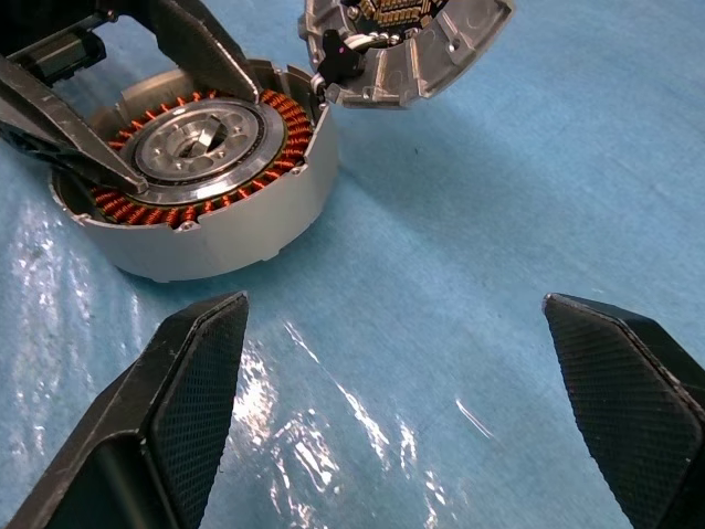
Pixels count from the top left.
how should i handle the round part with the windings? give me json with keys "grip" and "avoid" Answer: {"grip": "hold it gently by the smooth outer wall of the pale casing", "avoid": "pressing or scraping the copper-coloured windings, or tugging the wires near the other piece"}
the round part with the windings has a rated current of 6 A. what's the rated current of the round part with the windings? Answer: 6 A
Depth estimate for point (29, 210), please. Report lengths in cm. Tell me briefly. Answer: About 17.0 cm from the camera.
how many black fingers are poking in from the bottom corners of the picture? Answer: there are two, one in each bottom corner.
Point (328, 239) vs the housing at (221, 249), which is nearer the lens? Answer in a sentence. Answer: The housing at (221, 249) is closer.
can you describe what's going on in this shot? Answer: an opened-up motor-like part with a ring of copper-coloured windings sits on a shiny blue surface, with a black gripper reaching over it from the upper left. a silver piece with a circuit board and wires is at the top, and two dark textured fingers come in from the bottom corners.
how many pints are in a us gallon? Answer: there are 8 us pints in a us gallon.
